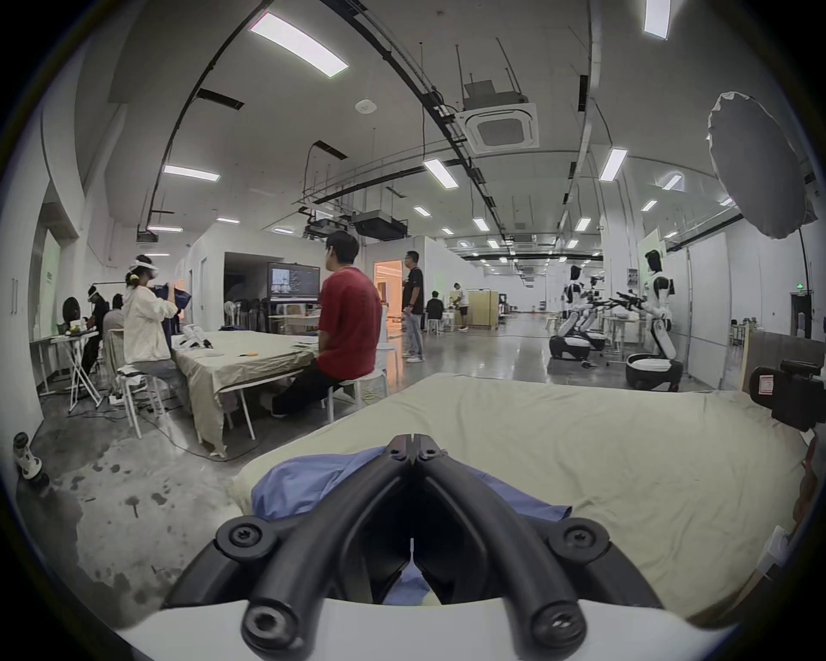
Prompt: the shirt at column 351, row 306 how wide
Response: roughly 35 cm

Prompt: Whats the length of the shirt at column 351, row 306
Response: roughly 62 cm

